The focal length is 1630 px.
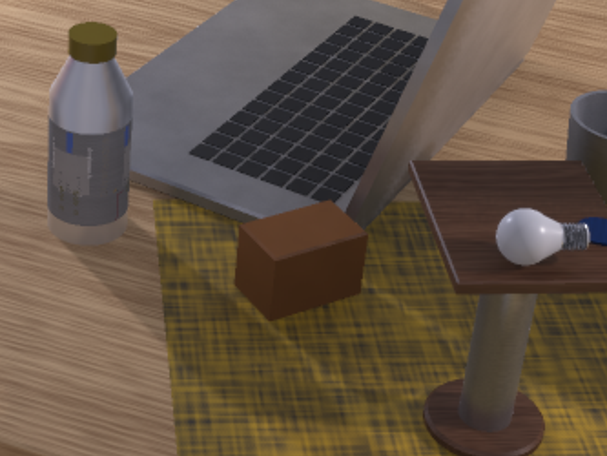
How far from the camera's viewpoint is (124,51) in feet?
4.148

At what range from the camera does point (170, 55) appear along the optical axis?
4.069 ft

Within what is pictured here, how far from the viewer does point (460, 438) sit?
911 millimetres

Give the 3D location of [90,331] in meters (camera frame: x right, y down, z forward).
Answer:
(-0.127, 0.061, 0.970)

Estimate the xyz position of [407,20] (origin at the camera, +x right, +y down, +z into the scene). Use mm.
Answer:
(84, -168, 1326)

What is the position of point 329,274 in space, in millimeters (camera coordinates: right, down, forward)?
(15, 28, 1000)

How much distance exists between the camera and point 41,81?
121.4 cm

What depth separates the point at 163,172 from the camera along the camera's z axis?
43.35 inches

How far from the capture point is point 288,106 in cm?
119.0

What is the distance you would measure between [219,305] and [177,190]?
11.9 cm

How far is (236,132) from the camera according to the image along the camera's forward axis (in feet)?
3.780

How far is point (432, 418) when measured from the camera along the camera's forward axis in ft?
3.027

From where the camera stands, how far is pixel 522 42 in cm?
124.5
